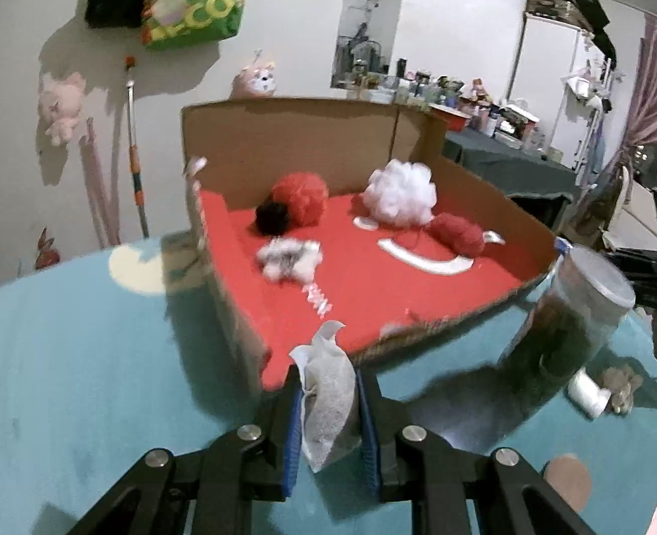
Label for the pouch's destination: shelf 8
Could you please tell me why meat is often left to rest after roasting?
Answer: Resting helps the meat keep more of its juices when it is sliced.
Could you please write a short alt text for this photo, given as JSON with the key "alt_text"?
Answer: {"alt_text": "A robot gripper holds a small white pouch in front of an open cardboard box with a red lining and fluffy balls inside, on a blue table."}
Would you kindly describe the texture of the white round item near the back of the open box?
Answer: It looks soft and fluffy, with a loose, tufted surface.
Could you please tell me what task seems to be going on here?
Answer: The gripper seems to be moving a small white pouch, perhaps into or out of the open box.
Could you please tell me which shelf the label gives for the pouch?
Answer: The label gives shelf 8.
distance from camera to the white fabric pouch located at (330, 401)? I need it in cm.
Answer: 10.3cm.
